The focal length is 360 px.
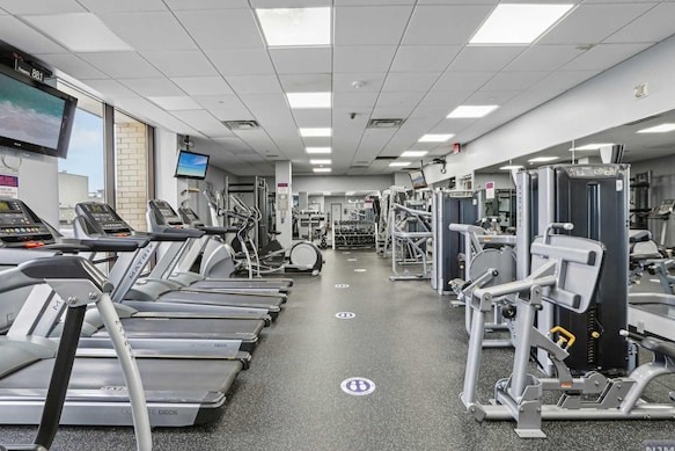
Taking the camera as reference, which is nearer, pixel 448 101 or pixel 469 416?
pixel 469 416

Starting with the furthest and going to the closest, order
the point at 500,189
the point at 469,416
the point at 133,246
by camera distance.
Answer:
the point at 500,189
the point at 133,246
the point at 469,416

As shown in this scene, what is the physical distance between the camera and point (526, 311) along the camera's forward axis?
6.03 feet

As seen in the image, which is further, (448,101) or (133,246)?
(448,101)

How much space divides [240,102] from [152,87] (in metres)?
1.19

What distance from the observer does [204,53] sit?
367cm

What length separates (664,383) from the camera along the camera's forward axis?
2.51 metres

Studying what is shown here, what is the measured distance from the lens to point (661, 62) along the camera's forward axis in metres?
3.67

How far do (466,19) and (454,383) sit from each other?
292cm

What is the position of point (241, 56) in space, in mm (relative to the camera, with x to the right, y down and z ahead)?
(-1013, -1780, 3747)

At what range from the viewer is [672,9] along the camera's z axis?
10.0 feet

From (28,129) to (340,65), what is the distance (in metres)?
3.23

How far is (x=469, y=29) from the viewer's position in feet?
10.8

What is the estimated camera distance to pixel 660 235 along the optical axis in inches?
310

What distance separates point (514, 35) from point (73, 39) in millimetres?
4174

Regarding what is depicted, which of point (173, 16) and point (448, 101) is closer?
point (173, 16)

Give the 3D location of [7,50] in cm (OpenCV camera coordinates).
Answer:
(-324, -172, 343)

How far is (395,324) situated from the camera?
3779 mm

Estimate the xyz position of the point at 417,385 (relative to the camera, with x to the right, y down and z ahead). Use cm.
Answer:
(53, 106, 245)

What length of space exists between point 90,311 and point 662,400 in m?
4.26

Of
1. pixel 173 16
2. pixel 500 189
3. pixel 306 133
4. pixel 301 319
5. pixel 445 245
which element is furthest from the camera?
pixel 500 189

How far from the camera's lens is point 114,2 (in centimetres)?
273

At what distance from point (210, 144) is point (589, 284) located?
8.15 metres
